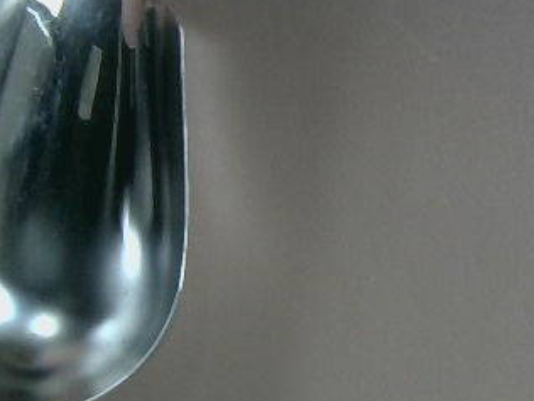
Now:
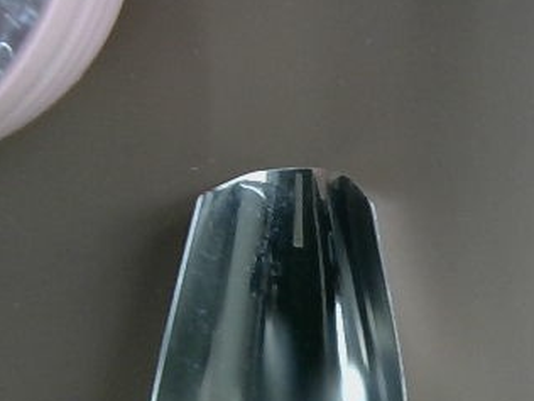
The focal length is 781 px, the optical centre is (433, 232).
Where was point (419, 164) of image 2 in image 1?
[246, 6]
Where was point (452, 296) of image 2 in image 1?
[262, 156]
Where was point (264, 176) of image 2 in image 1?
out of view
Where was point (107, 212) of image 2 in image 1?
out of view
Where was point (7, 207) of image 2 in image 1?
out of view
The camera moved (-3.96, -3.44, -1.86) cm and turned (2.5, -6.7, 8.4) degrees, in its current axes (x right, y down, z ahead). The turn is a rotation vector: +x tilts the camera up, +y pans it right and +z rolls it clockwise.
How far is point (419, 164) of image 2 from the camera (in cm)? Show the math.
Match in image 1: (246, 6)
Lens distortion: small
With the camera's turn undone = (246, 6) rotated by (-2.5, 6.7, -8.4) degrees = (314, 69)
Parallax in x = 314 - 419 = -105 px
Pixels from centre = 314 - 433 = -119 px
Depth = (focal length * move right - pixels from centre * move ahead) / parallax = (781 * (-3.96) - (-119) * (-1.86)) / (-105) = (-3092.76 - 221.34) / (-105) = -3314.1 / (-105) = 31.6 cm
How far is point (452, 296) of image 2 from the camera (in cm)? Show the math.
Match in image 1: (262, 156)
Lens distortion: small
With the camera's turn undone = (262, 156) rotated by (-2.5, 6.7, -8.4) degrees = (349, 210)
Parallax in x = 349 - 452 = -103 px
Pixels from centre = 349 - 433 = -84 px
Depth = (focal length * move right - pixels from centre * move ahead) / parallax = (781 * (-3.96) - (-84) * (-1.86)) / (-103) = (-3092.76 - 156.24) / (-103) = -3249 / (-103) = 31.5 cm
